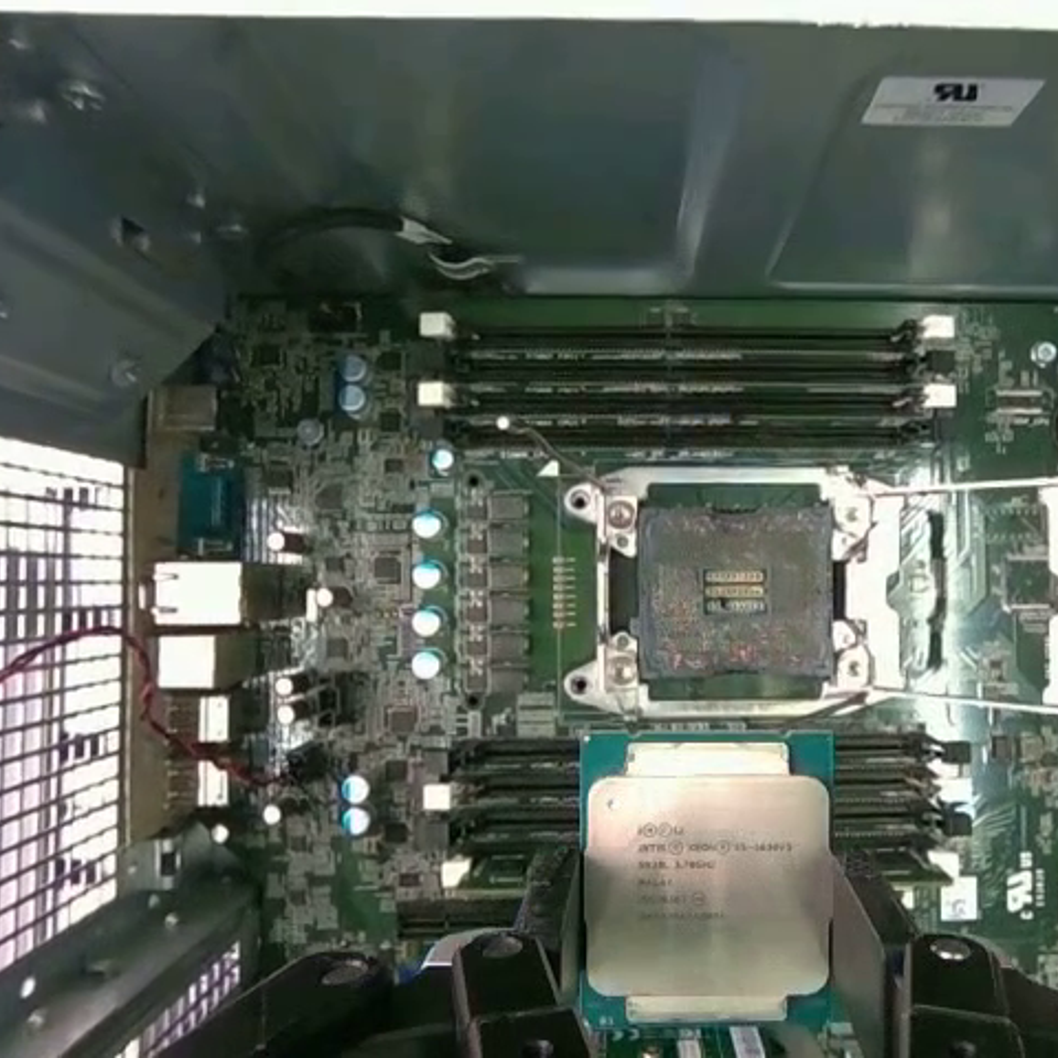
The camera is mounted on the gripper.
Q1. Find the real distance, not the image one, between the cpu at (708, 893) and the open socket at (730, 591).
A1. 123 mm

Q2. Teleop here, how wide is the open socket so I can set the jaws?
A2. 86 mm

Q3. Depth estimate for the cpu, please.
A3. 151 mm

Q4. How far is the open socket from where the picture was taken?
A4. 265 mm

